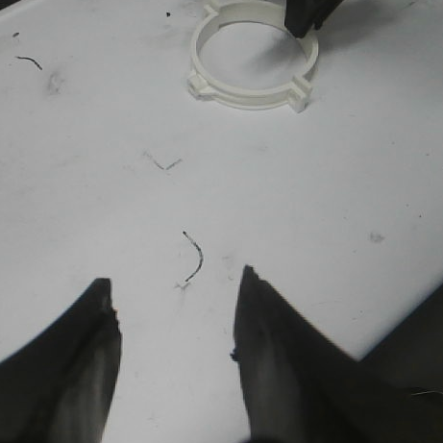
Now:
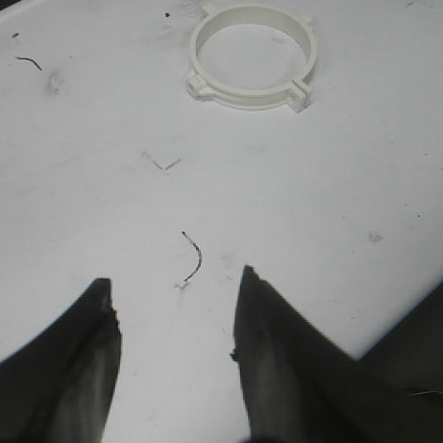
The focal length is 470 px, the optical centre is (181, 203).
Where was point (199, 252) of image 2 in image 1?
[200, 252]
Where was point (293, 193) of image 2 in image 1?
[294, 193]
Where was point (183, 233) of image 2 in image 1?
[183, 232]
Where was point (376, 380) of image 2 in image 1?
on the gripper
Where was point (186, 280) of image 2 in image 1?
[188, 280]
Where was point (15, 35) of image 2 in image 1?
[16, 34]
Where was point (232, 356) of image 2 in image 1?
[232, 356]
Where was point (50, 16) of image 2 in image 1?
[50, 16]
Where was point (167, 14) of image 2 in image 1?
[168, 14]
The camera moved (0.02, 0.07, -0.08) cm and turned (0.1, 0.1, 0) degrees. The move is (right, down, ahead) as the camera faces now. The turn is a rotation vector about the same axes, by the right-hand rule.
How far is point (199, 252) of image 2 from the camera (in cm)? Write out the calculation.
In image 1: (200, 252)
Lens distortion: small
With the camera's turn undone = (200, 252) rotated by (-0.1, -0.1, 0) degrees = (199, 253)
Shift in y = 253 - 252 = 1 px, too small to triangulate
Estimated depth ≈ 36.8 cm
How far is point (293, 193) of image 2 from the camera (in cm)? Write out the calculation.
In image 1: (294, 193)
Lens distortion: small
With the camera's turn undone = (294, 193) rotated by (-0.1, -0.1, 0) degrees = (293, 194)
Shift in y = 194 - 193 = 1 px, too small to triangulate
Estimated depth ≈ 39.0 cm
